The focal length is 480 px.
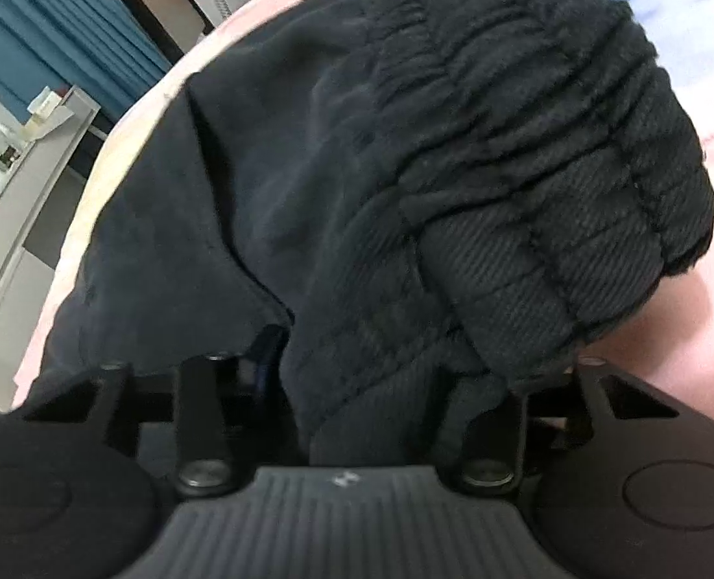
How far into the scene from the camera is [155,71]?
5.882 feet

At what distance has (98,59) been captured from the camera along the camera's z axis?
5.609 ft

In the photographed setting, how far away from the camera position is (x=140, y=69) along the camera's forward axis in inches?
69.87

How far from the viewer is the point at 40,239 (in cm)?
174.1

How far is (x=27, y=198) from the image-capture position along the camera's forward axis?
1.344 meters

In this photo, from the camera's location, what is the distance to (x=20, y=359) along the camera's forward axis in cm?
113.7

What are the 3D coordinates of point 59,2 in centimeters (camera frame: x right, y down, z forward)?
(-125.8, -116.0, 147.5)

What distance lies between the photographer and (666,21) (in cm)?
19.7

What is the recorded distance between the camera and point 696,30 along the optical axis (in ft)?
0.597

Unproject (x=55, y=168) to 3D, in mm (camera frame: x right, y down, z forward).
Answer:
(-1115, -417, 1498)

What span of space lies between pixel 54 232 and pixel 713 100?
7.393 ft

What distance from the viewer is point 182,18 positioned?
1169mm

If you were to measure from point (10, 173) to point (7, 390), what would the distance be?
2.404 ft

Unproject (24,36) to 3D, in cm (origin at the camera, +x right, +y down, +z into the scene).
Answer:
(-148.4, -106.6, 154.6)
